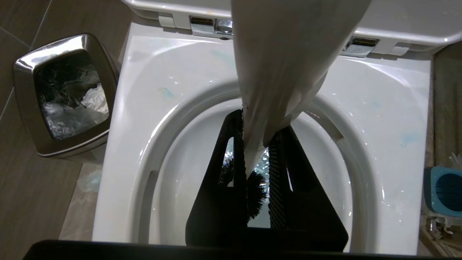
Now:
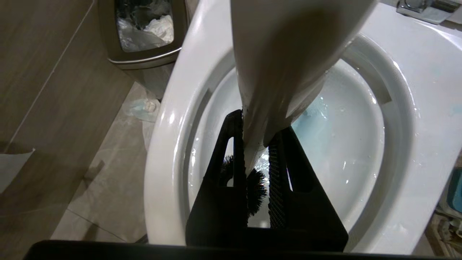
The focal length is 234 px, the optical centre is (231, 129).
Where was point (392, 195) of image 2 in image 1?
[371, 245]
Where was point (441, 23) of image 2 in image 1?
[367, 55]
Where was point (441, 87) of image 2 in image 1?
[386, 119]
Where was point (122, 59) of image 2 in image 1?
[55, 150]
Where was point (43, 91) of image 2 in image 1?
out of view
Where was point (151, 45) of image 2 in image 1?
[88, 123]
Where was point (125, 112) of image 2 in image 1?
[82, 188]
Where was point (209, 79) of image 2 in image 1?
[146, 166]
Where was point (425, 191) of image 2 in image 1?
[403, 234]
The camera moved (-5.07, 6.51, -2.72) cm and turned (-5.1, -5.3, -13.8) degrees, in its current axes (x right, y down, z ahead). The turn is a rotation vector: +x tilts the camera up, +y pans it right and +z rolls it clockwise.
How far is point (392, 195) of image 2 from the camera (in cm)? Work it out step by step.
Same point in image 1: (371, 245)
Lens distortion: small
Without the rotation = (371, 245) rotated by (5.1, 5.3, 13.8) degrees = (364, 258)
Disparity in y = 258 − 195 = 63 px
Pixels from centre = 258 − 129 = 129 px
Depth = (focal length × move down − pixels from centre × move ahead) ÷ disparity = (234 × 6.51 − 129 × (-2.72)) ÷ 63 = (1523.34 − (-350.88)) ÷ 63 = 1874.22 ÷ 63 = 29.7 cm
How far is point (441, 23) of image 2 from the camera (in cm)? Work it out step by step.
Same point in image 1: (367, 55)
Lens distortion: small
Without the rotation = (367, 55) rotated by (5.1, 5.3, 13.8) degrees = (420, 67)
Disparity in y = 67 − 23 = 44 px
Pixels from centre = 67 − 129 = -62 px
Depth = (focal length × move down − pixels from centre × move ahead) ÷ disparity = (234 × 6.51 − (-62) × (-2.72)) ÷ 44 = (1523.34 − 168.64) ÷ 44 = 1354.7 ÷ 44 = 30.8 cm
